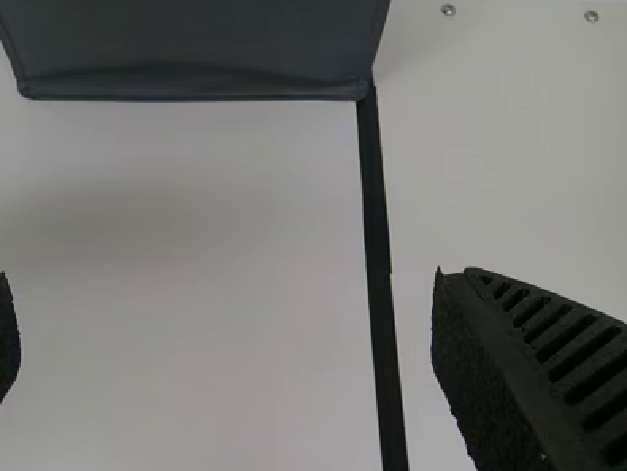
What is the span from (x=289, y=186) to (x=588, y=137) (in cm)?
26.5

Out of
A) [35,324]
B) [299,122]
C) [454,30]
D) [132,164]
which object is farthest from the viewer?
[454,30]

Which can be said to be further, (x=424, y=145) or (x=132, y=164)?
(x=424, y=145)

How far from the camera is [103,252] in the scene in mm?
458

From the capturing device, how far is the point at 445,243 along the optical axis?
492 millimetres

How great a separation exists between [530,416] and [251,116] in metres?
0.47

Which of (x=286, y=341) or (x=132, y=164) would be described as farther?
(x=132, y=164)

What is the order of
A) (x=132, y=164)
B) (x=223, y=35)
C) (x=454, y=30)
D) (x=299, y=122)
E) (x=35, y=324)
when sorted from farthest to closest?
(x=454, y=30) > (x=299, y=122) > (x=132, y=164) > (x=223, y=35) > (x=35, y=324)

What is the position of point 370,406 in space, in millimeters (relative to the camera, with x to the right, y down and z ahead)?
(39, 118, 429)

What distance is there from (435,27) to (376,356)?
0.32 m

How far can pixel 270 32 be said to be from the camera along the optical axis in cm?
46.7

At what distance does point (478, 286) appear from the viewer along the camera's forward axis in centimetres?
10.9

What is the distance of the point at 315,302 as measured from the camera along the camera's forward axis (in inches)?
18.06

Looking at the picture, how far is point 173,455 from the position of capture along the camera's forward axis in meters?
0.40

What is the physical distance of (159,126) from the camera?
513mm

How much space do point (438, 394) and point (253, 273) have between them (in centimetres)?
15.7

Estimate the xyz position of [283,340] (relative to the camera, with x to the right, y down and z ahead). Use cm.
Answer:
(-2.2, 7.5, 44.4)

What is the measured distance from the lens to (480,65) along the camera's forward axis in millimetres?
577

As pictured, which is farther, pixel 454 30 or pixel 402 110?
pixel 454 30

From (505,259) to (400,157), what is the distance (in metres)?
0.12

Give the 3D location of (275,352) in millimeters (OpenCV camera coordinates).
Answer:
(-27, 83, 439)

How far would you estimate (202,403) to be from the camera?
1.369 feet

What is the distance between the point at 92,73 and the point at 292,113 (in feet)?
0.55
